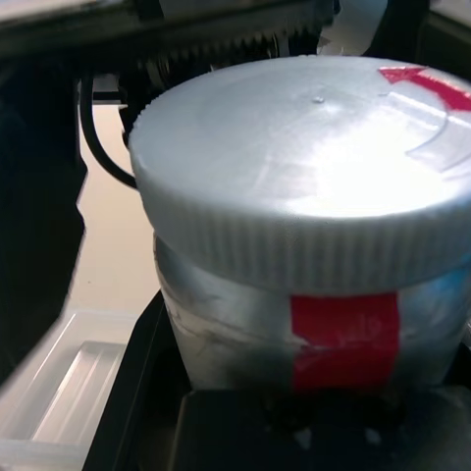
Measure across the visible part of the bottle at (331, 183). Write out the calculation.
Real size ≈ 6.5 cm
Endpoints: (331, 57), (331, 388)
Size in pixels = 388 − 57 = 331 px
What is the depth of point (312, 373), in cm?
6.2
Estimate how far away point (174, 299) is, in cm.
6.8
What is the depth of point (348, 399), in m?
0.06
